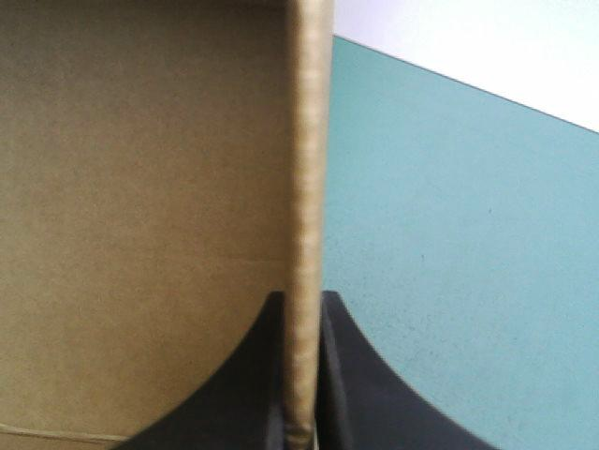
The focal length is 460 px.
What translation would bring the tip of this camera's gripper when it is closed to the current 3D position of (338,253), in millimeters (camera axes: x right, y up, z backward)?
(38, -17, -332)

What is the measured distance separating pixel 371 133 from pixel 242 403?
18.01 inches

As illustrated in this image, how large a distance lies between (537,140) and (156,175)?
0.463 meters

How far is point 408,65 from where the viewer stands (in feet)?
1.785

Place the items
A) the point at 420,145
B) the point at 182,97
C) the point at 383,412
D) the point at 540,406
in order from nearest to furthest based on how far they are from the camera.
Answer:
the point at 383,412
the point at 182,97
the point at 540,406
the point at 420,145

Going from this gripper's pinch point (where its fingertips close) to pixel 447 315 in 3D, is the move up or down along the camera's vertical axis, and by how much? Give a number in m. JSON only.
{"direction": "down", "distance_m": 0.072}

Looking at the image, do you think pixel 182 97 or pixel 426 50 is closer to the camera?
pixel 182 97

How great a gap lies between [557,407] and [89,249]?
16.19 inches

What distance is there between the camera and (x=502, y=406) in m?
0.404

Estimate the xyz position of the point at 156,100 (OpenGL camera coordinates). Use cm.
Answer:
(-5.0, 3.6, -16.5)

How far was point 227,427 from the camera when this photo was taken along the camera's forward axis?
0.064 m

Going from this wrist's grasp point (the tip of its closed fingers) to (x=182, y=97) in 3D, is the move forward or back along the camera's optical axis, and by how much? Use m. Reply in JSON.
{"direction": "forward", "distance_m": 0.042}

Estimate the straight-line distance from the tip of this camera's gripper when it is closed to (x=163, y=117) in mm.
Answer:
91

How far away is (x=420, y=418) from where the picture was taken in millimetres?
68

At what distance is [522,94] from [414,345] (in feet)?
1.017

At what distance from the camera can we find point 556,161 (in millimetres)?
497

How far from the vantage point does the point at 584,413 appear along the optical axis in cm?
40.2

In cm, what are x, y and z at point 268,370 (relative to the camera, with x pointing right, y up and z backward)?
(-0.5, -2.9, -8.1)

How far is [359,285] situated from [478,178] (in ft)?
0.568

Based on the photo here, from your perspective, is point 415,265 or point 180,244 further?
point 415,265

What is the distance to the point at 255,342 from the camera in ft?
0.301

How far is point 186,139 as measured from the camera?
0.167m

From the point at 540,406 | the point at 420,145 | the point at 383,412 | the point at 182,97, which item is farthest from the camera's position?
the point at 420,145

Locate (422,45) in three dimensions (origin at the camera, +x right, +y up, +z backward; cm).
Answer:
(14.6, 18.5, -54.7)

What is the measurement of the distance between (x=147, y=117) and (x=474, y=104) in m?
0.444

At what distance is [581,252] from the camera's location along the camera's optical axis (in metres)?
0.458
